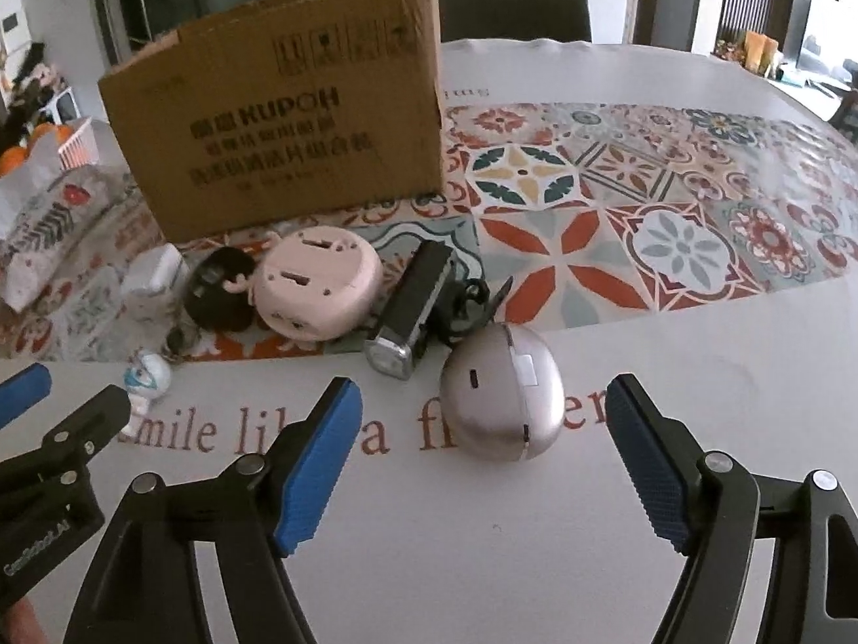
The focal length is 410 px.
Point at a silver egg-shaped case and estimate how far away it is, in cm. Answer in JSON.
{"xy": [500, 392], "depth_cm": 15.2}
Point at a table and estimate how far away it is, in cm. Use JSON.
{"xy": [771, 413], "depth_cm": 16.5}
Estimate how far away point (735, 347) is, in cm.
19.5
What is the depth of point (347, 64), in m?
0.198
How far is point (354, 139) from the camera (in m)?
0.235
